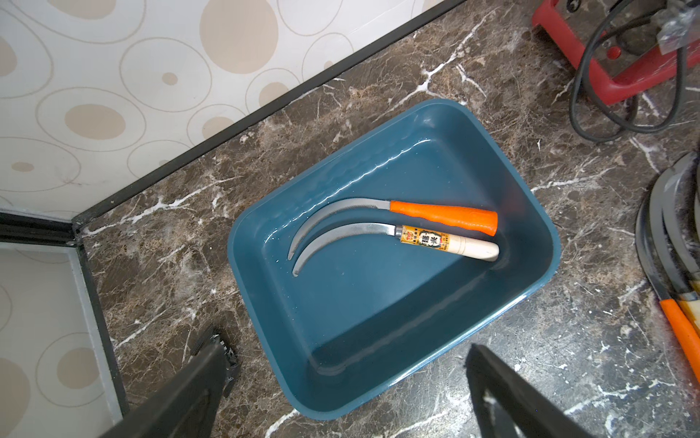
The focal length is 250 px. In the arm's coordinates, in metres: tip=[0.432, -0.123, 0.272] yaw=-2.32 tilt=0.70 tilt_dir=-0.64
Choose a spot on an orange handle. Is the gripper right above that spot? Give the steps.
Orange handle: at (467, 218)
Where the gripper would land: (364, 300)
Offset right in the image ≈ 0.144 m
Offset up in the image ≈ 0.102 m
Image right, in the arm's axes = (cos(yaw), sin(yaw)) = (cos(-2.32), sin(-2.32)) = (-0.681, -0.732)
Image up, in the arm's axes = (-sin(yaw), cos(yaw)) = (0.732, -0.681)
Move = offset right × image right + offset up × image up = 0.144 × (-0.681, -0.732) + 0.102 × (0.732, -0.681) = (-0.023, -0.175) m
Goal = tip + move = (0.432, -0.123) + (-0.023, -0.175) = (0.409, -0.298) m
Distance to move = √((-0.023)² + (-0.175)²) = 0.177 m
Lined up (within 0.02 m)? 0.177 ≥ 0.02, so no
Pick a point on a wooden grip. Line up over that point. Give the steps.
Wooden grip: at (475, 248)
Where the gripper would land: (364, 300)
Offset right in the image ≈ 0.148 m
Offset up in the image ≈ 0.063 m
Image right, in the arm's axes = (cos(yaw), sin(yaw)) = (cos(-2.32), sin(-2.32)) = (-0.681, -0.732)
Image up, in the arm's axes = (-sin(yaw), cos(yaw)) = (0.732, -0.681)
Move = offset right × image right + offset up × image up = 0.148 × (-0.681, -0.732) + 0.063 × (0.732, -0.681) = (-0.055, -0.151) m
Goal = tip + move = (0.432, -0.123) + (-0.055, -0.151) = (0.377, -0.274) m
Distance to move = √((-0.055)² + (-0.151)²) = 0.161 m
Lined up to begin with (within 0.02 m)? 0.161 ≥ 0.02, so no
